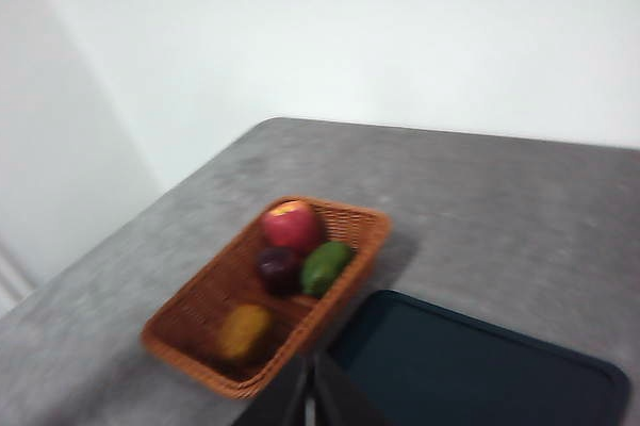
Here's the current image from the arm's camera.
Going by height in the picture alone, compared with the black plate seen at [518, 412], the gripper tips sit higher.
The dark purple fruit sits 44.5 cm from the gripper's fingertips.
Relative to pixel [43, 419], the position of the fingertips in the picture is higher.
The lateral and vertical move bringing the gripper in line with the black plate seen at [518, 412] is 18.4 cm to the right and 21.1 cm down.
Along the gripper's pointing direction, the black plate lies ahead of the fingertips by 24.0 cm.
